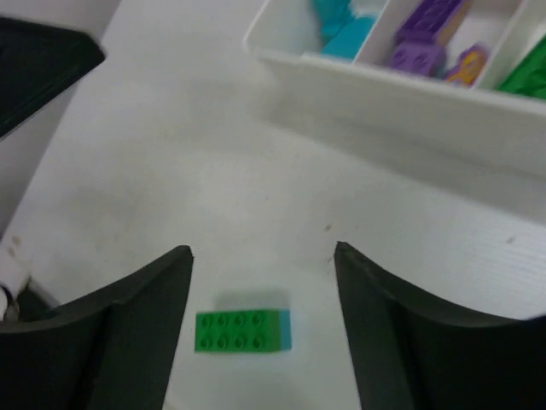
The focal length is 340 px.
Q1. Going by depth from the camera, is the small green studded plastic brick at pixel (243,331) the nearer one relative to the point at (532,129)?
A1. nope

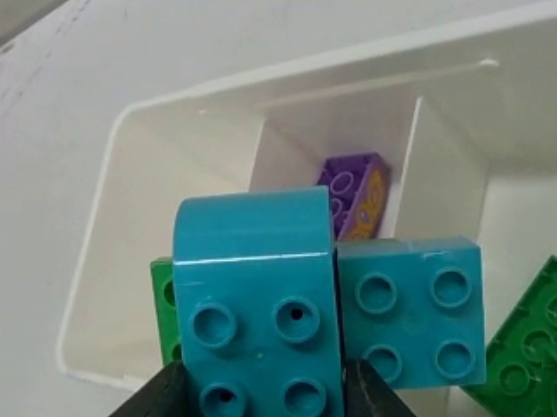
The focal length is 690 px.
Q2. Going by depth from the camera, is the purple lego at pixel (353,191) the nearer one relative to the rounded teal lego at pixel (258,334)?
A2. nope

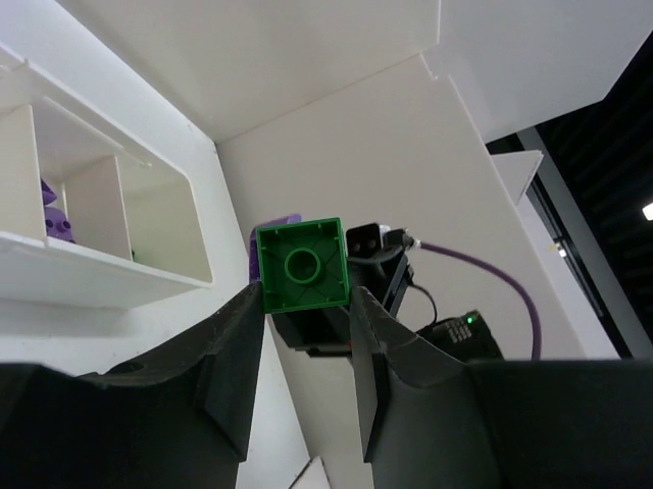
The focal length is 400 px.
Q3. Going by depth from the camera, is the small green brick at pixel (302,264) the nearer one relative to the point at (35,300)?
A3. yep

